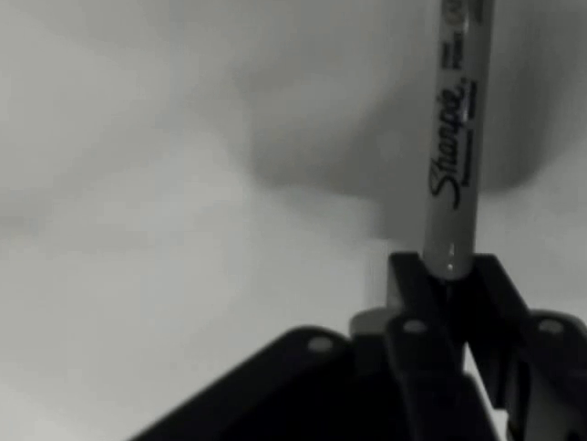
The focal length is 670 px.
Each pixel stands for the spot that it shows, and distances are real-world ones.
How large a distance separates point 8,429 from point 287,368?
16.6 centimetres

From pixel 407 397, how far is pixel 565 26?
0.400 feet

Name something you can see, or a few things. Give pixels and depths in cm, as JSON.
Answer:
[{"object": "pen", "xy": [461, 78], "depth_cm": 14.7}]

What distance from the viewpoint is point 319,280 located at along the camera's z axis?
0.685 ft

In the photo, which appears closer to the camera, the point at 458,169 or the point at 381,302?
the point at 458,169

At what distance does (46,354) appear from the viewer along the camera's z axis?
0.736 ft

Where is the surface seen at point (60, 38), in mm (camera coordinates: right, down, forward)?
(-62, -49, 183)

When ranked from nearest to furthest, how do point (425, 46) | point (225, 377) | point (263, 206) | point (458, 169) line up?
point (225, 377), point (458, 169), point (425, 46), point (263, 206)

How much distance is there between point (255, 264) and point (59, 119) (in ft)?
0.231

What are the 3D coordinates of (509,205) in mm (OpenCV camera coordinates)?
(64, -4, 196)

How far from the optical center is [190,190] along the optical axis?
19.8 centimetres

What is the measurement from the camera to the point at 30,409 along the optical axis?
9.21 inches

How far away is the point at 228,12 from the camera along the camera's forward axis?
17.8cm

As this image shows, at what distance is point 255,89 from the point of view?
18.5 cm

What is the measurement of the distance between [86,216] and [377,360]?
11.4cm

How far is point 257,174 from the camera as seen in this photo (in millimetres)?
196

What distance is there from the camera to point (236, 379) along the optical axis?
0.364 ft

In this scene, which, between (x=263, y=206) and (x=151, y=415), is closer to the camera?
(x=263, y=206)
